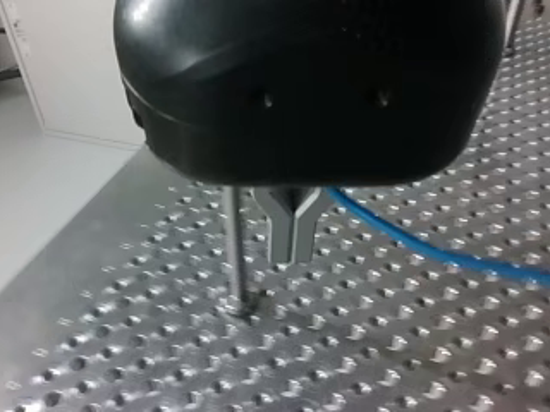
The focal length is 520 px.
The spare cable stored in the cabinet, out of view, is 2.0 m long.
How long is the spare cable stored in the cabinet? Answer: The spare cable is 2.0 m long.
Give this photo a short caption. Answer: Gripper above a perforated metal surface
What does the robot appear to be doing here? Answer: It seems to be positioning its gripper near a thin metal rod standing on a plate full of holes.
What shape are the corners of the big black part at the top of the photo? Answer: Its corners are rounded.
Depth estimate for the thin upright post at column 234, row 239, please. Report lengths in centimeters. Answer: about 24.4 centimeters
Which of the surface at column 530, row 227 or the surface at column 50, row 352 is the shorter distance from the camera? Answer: the surface at column 50, row 352
